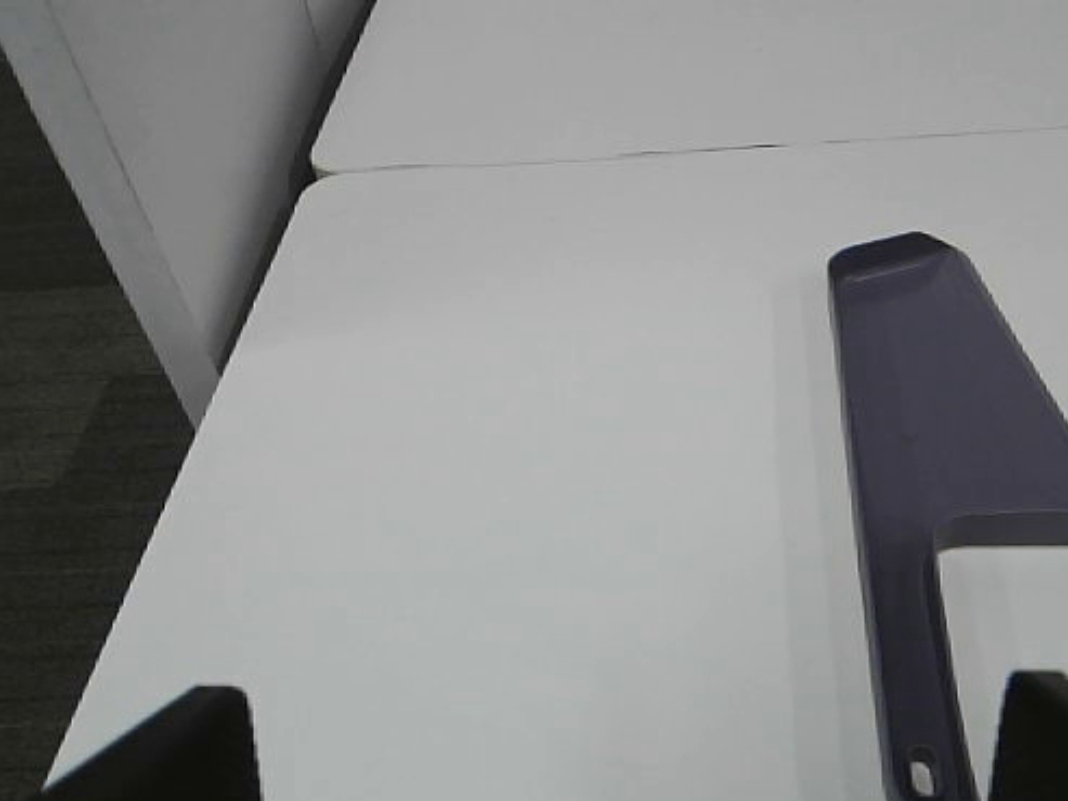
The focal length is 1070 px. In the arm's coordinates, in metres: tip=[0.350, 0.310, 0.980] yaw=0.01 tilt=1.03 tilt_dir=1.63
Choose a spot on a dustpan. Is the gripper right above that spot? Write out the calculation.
Dustpan: at (960, 479)
Going straight down, the gripper lands: below the image
Error right in the image ≈ 0.133 m
Error up in the image ≈ 0.238 m
Image right, in the arm's axes = (cos(yaw), sin(yaw)) = (cos(0.01), sin(0.01)) = (1.000, 0.010)
Image up, in the arm's axes = (-sin(yaw), cos(yaw)) = (-0.010, 1.000)
Move = error right × image right + error up × image up = 0.133 × (1.000, 0.010) + 0.238 × (-0.010, 1.000) = (0.131, 0.239) m
Goal = tip + move = (0.350, 0.310) + (0.131, 0.239) = (0.481, 0.549) m
Length of the move = √(0.131² + 0.239²) = 0.273 m
Lined up (within 0.02 m)? 0.273 ≥ 0.02, so no
